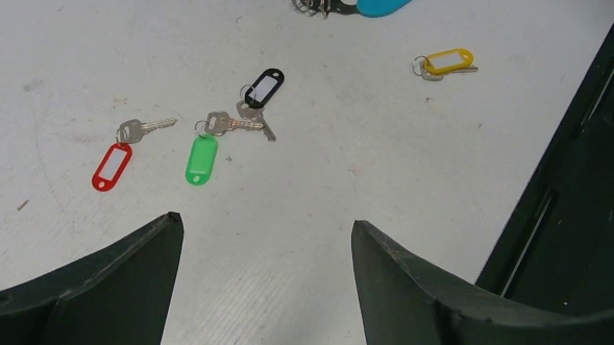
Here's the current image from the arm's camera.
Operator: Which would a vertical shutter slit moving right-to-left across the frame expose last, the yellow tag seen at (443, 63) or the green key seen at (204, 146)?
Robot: the green key
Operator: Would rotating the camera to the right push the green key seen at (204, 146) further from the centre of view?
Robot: yes
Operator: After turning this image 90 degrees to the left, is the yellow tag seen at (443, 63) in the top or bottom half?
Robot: top
